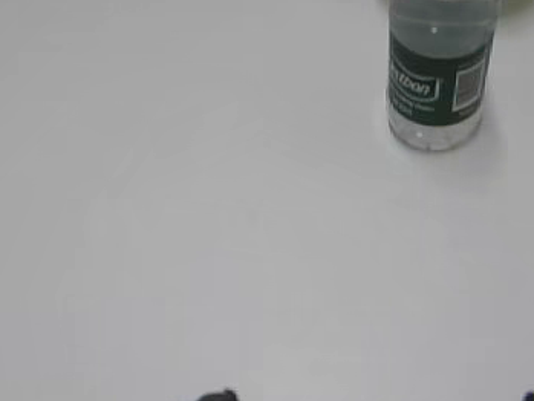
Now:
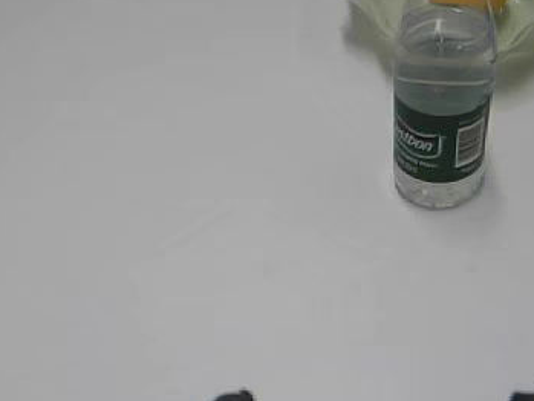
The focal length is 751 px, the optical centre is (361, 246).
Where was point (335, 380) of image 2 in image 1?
[326, 337]
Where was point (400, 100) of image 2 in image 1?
[396, 38]
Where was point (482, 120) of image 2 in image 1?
[483, 61]
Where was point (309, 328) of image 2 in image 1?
[299, 281]
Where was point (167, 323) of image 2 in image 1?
[151, 275]
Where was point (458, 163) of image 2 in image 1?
[456, 106]
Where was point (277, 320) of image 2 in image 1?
[266, 272]
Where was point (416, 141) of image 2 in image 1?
[413, 83]
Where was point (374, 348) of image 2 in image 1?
[365, 303]
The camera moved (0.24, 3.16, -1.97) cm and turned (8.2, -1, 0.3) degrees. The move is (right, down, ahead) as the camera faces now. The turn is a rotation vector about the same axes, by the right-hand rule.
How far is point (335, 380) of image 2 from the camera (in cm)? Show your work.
Same point in image 1: (326, 337)
Lens distortion: small
Without the rotation = (326, 337) rotated by (-8.2, 1, -0.3) degrees = (339, 449)
Disparity in y = 449 − 380 = 69 px
Pixels from centre = 449 − 246 = 203 px
Depth = (focal length × move down − pixels from centre × move ahead) / disparity = (751 × 3.16 − 203 × (-1.97)) / 69 = (2373.16 − (-399.91)) / 69 = 2773.07 / 69 = 40.2 cm
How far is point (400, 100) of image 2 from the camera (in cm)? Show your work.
Same point in image 1: (396, 38)
Lens distortion: small
Without the rotation = (396, 38) rotated by (-8.2, 1, -0.3) degrees = (407, 150)
Disparity in y = 150 − 100 = 50 px
Pixels from centre = 150 − 246 = -96 px
Depth = (focal length × move down − pixels from centre × move ahead) / disparity = (751 × 3.16 − (-96) × (-1.97)) / 50 = (2373.16 − 189.12) / 50 = 2184.04 / 50 = 43.7 cm
